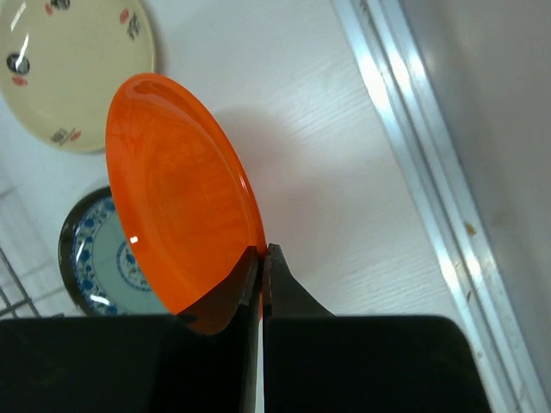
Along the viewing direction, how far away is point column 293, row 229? 287 mm
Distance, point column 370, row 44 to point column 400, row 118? 60 mm
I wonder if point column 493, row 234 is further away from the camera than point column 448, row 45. yes
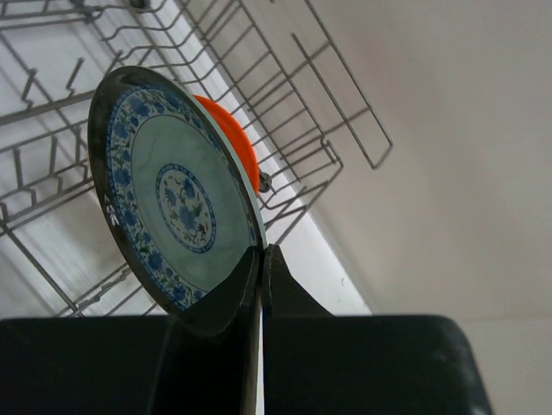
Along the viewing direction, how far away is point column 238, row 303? 84 mm
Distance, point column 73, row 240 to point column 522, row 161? 571 mm
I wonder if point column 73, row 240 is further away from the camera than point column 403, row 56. no
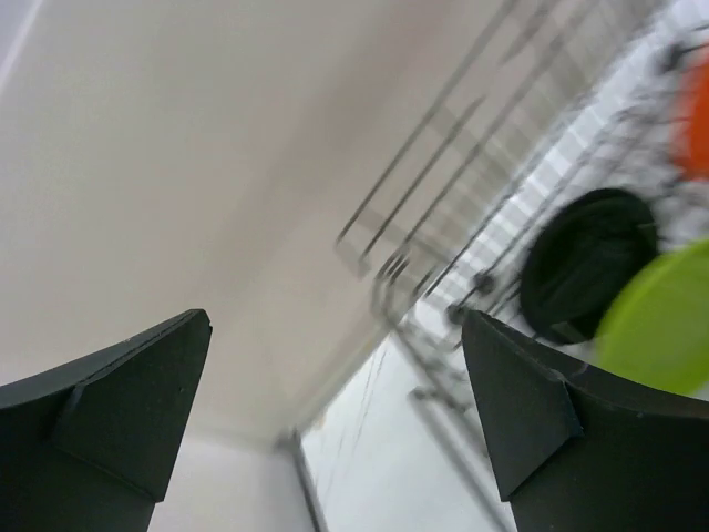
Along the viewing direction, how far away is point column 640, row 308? 274 mm
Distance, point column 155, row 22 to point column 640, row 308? 464 mm
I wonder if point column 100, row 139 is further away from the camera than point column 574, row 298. yes
